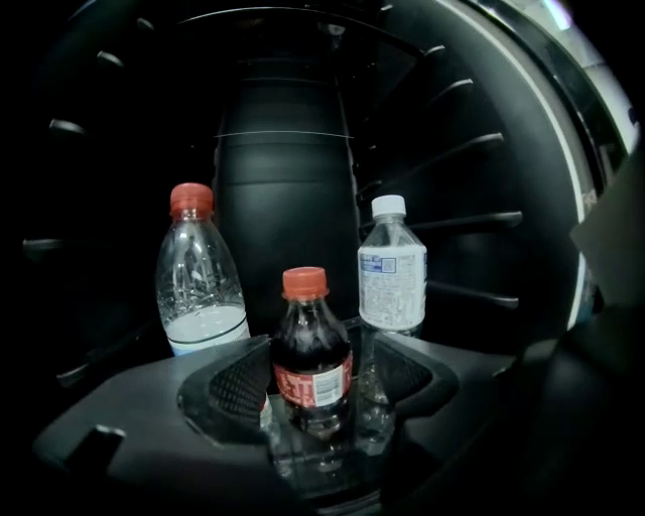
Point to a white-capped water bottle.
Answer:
(391, 266)

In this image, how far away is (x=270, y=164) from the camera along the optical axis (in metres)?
0.266

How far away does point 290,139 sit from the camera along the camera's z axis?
26.9 centimetres

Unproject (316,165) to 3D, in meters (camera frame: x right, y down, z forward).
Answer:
(-0.012, -0.196, 0.288)

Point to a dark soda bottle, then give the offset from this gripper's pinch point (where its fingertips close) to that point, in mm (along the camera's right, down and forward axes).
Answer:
(313,357), offset (-13, 7, -25)

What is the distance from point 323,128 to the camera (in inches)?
11.09

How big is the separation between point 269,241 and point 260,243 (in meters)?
0.018

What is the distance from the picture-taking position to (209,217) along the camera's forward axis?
10.2 centimetres

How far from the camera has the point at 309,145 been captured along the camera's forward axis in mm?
280

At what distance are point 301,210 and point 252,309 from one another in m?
0.222

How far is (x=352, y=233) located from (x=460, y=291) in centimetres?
22.6

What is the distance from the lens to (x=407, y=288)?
0.401 ft

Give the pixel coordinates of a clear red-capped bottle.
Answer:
(199, 277)

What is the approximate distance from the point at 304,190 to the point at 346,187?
8.9 cm

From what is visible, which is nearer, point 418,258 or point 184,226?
point 184,226

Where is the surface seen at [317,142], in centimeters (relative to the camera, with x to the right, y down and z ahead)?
(-1.0, -25.4, 28.3)

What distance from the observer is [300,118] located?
268mm

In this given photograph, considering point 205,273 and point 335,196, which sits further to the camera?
point 335,196

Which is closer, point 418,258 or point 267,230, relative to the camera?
point 418,258

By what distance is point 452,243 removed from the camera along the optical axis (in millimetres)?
138
